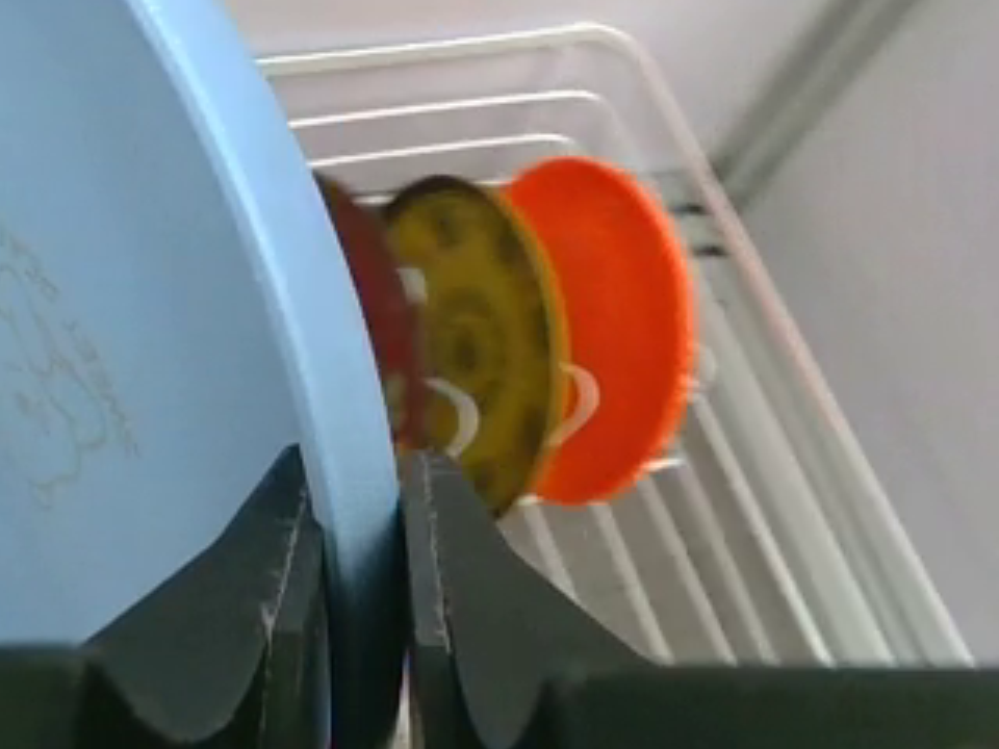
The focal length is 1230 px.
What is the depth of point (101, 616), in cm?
21.0
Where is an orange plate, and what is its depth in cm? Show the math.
Location: (607, 235)
Endpoints: (592, 161), (623, 487)
Size in pixels = √((623 - 592)² + (487 - 161)²) = 327 px
Actual size ≈ 13.7 cm
Depth = focal length · actual size / size in pixels = 1230 · 13.7 / 327 = 51.5 cm
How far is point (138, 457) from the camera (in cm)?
19.2
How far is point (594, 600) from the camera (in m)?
0.556
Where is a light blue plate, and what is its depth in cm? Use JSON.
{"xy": [17, 301], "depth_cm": 20.1}
